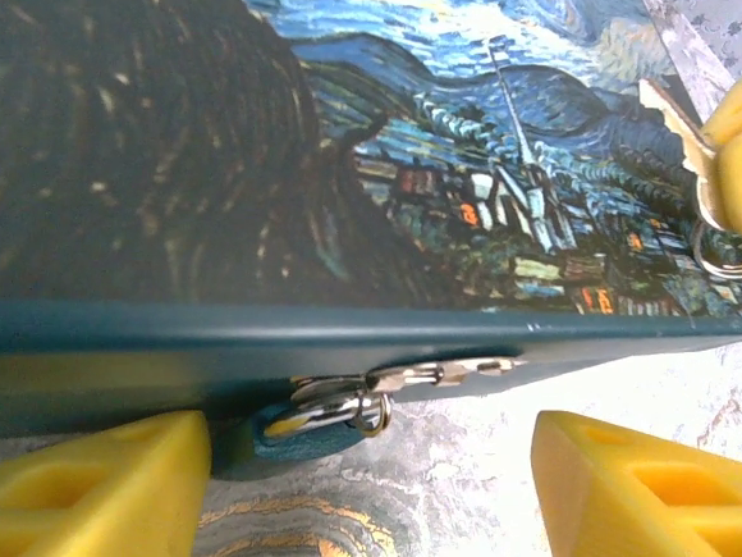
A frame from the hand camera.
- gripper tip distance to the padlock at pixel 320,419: 2 centimetres
